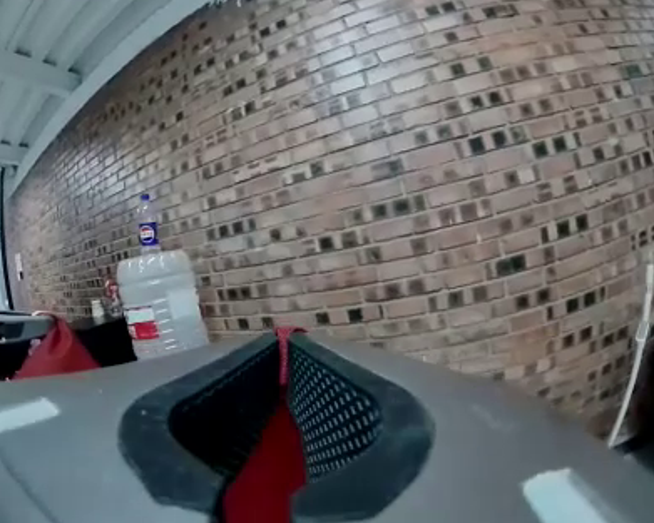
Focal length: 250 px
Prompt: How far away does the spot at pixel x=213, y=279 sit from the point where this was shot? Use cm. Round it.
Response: 94 cm.

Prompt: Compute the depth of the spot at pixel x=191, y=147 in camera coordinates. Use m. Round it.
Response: 0.87 m.

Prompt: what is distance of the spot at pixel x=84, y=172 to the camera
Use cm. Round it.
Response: 109 cm.

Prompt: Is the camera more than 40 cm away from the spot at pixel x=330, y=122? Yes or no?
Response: Yes.

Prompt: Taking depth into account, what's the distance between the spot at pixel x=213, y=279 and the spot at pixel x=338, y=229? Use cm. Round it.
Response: 53 cm.

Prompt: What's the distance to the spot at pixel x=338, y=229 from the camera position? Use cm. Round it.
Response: 79 cm.

